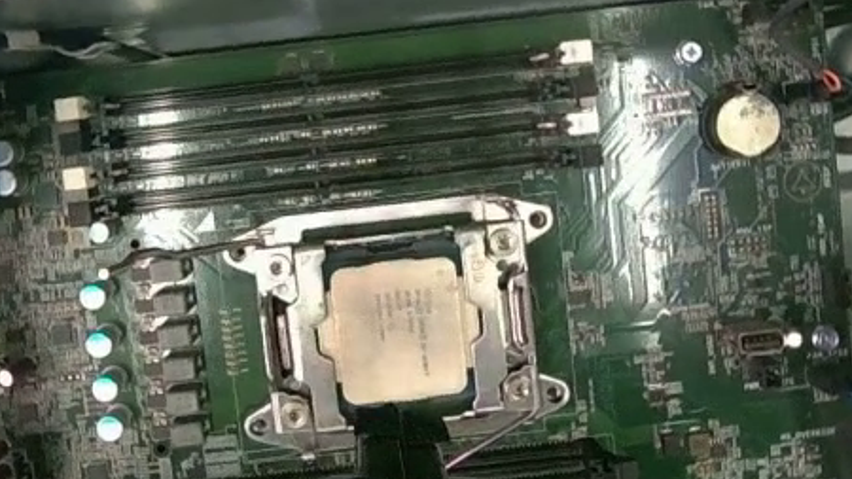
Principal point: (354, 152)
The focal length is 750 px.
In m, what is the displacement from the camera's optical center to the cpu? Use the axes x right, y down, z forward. (0.014, 0.054, 0.232)
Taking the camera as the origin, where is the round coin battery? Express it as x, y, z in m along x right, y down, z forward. (0.119, -0.010, 0.232)
